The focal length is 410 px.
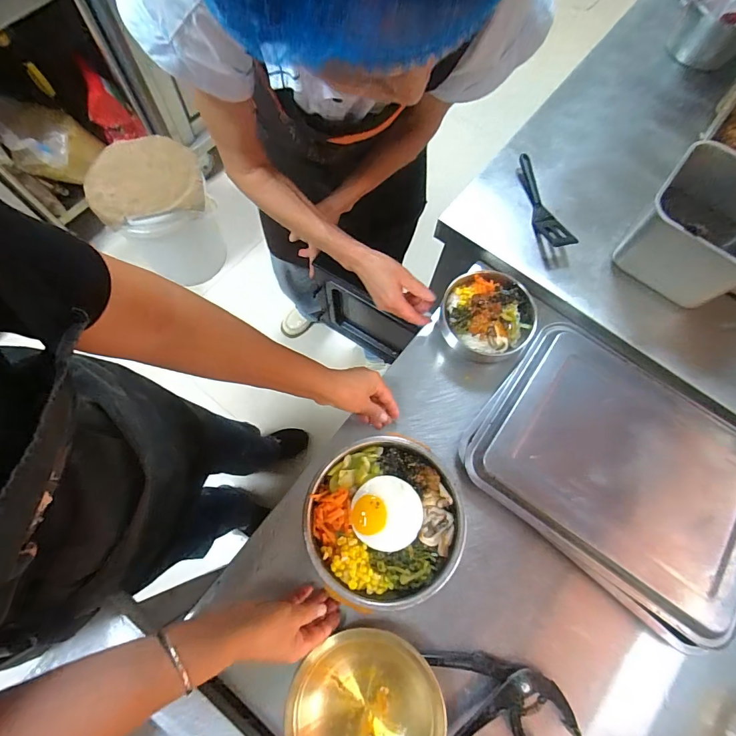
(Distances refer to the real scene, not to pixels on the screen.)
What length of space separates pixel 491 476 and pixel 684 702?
461 mm

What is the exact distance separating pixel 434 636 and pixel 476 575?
9.1cm

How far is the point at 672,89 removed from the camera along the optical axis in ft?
2.720

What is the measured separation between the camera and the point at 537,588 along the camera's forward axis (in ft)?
1.749

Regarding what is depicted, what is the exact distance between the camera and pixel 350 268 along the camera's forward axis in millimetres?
595

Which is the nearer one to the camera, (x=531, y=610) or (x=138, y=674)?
(x=138, y=674)

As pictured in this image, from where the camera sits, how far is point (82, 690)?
1.035 ft

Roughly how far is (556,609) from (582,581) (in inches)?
1.99

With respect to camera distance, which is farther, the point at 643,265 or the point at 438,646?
the point at 643,265

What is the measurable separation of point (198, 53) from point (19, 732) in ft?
1.849

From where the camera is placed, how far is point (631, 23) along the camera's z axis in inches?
33.10

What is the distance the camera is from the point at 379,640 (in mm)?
477

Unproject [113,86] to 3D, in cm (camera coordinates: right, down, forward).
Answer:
(-76.9, -85.0, 123.7)

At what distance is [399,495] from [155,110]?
4.695 ft

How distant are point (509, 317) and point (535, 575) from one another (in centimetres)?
35.3

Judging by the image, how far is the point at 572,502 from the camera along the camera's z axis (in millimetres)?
537

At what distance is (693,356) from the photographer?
0.627 metres

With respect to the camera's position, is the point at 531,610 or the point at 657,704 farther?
the point at 657,704

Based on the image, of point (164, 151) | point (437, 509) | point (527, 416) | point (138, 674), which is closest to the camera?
point (138, 674)

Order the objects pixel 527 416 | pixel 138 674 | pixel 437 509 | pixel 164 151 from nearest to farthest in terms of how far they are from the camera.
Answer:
pixel 138 674 → pixel 437 509 → pixel 527 416 → pixel 164 151

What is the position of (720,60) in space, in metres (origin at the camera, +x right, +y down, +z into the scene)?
(0.683, -0.597, 0.795)

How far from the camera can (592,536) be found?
52.4cm

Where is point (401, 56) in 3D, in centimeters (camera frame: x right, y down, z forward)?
(1.7, -16.0, 21.1)
